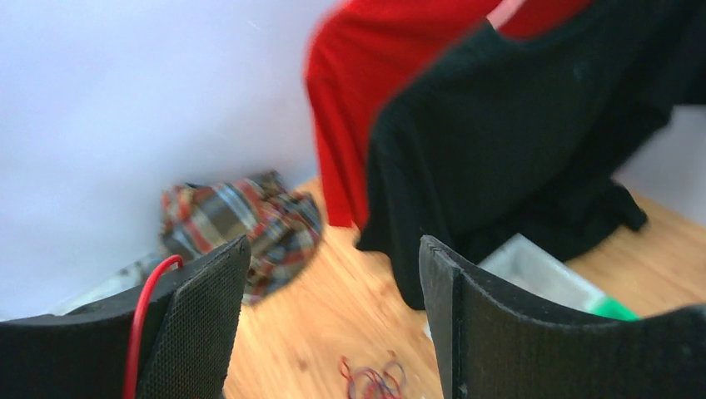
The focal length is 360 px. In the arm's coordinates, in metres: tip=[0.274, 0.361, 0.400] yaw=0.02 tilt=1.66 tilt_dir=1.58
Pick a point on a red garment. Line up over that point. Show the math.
Red garment: pixel (380, 37)
Where the gripper would land: below the picture
Error right in the picture ≈ 0.030 m
Error up in the picture ≈ 0.291 m
Picture right, in the arm's axes = (cos(yaw), sin(yaw)) = (cos(0.02), sin(0.02)) = (1.000, 0.020)
Picture up, in the arm's axes = (-sin(yaw), cos(yaw)) = (-0.020, 1.000)
Move = error right * picture right + error up * picture up = 0.030 * (1.000, 0.020) + 0.291 * (-0.020, 1.000) = (0.024, 0.292) m
New position = tip + move = (0.274, 0.361) + (0.024, 0.292) = (0.298, 0.653) m
Distance to move = sqrt(0.024^2 + 0.292^2) = 0.293 m
Lined up before moving (within 0.02 m)? 0.293 >= 0.02, so no
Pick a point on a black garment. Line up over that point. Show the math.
Black garment: pixel (506, 136)
Where the gripper would land: below the picture
Error right in the picture ≈ 0.141 m
Error up in the picture ≈ 0.211 m
Picture right, in the arm's axes = (cos(yaw), sin(yaw)) = (cos(0.02), sin(0.02)) = (1.000, 0.020)
Picture up, in the arm's axes = (-sin(yaw), cos(yaw)) = (-0.020, 1.000)
Move = error right * picture right + error up * picture up = 0.141 * (1.000, 0.020) + 0.211 * (-0.020, 1.000) = (0.137, 0.214) m
New position = tip + move = (0.274, 0.361) + (0.137, 0.214) = (0.411, 0.575) m
Distance to move = sqrt(0.137^2 + 0.214^2) = 0.254 m
Lined up before moving (within 0.02 m)? 0.254 >= 0.02, so no
